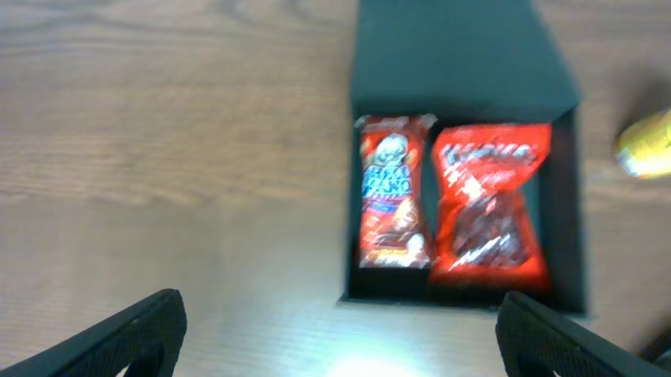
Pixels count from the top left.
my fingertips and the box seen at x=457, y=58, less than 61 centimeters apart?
Yes.
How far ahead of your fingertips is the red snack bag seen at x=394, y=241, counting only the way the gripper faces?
The red snack bag seen at x=394, y=241 is 0.185 meters ahead.
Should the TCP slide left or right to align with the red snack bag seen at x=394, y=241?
Right, no doubt.
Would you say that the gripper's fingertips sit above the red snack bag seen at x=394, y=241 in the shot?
No.
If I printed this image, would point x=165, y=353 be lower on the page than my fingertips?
Yes.
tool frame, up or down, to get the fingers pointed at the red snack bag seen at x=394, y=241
To aim directly at the red snack bag seen at x=394, y=241, the end effector must shift, in its own frame, down.
